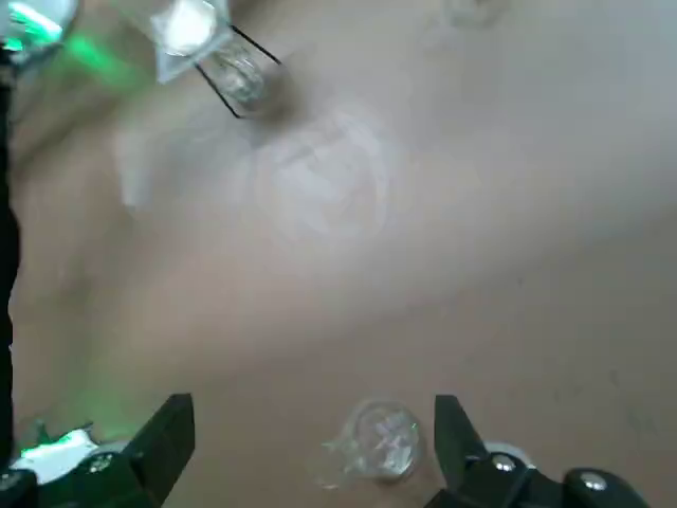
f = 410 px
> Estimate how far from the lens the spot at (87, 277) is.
0.742 m
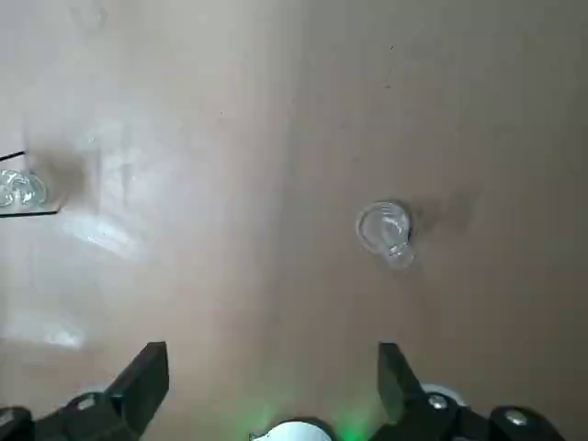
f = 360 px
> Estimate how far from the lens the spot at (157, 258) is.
0.629 m
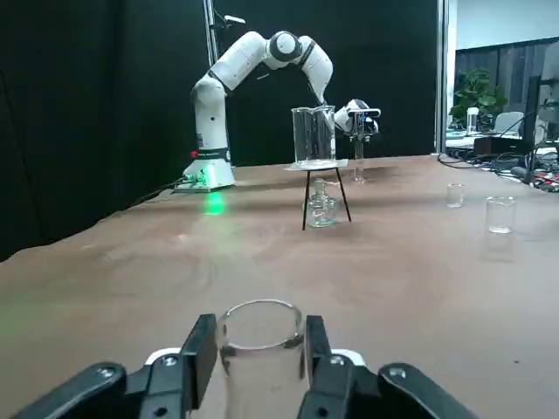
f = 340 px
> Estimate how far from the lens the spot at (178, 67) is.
1.423 m
